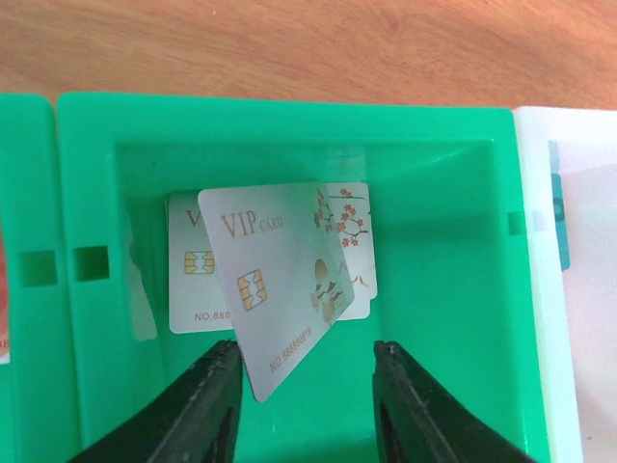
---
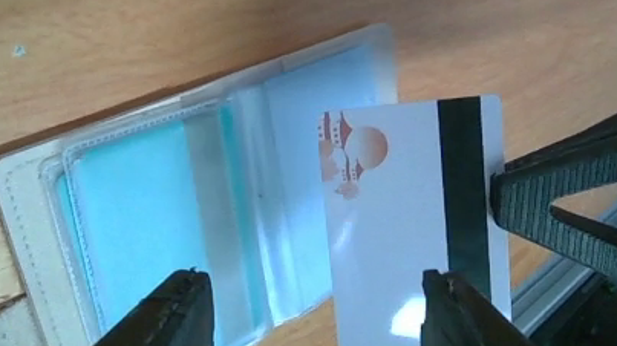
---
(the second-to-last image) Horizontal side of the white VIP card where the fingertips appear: right
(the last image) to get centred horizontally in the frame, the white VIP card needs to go left.
